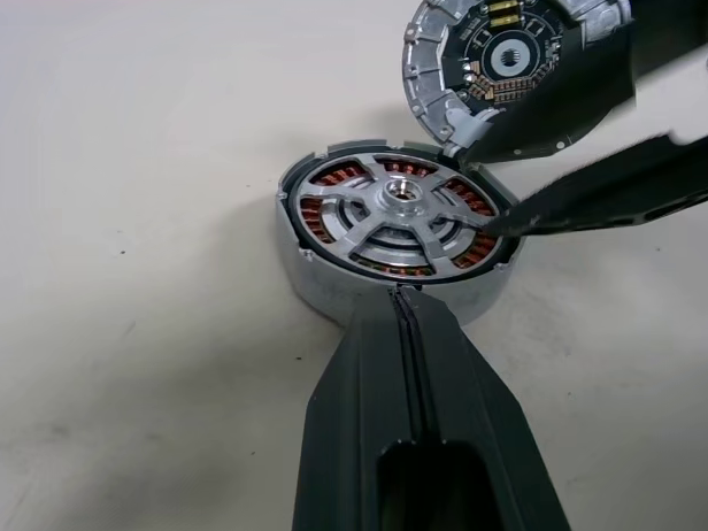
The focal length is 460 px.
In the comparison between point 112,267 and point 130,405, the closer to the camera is point 130,405.
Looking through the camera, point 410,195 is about 0.163 meters away.
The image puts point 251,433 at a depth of 0.128 meters.
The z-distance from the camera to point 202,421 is 0.130 meters.
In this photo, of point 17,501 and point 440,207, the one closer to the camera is point 17,501.
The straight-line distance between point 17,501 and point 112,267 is 0.084 meters.
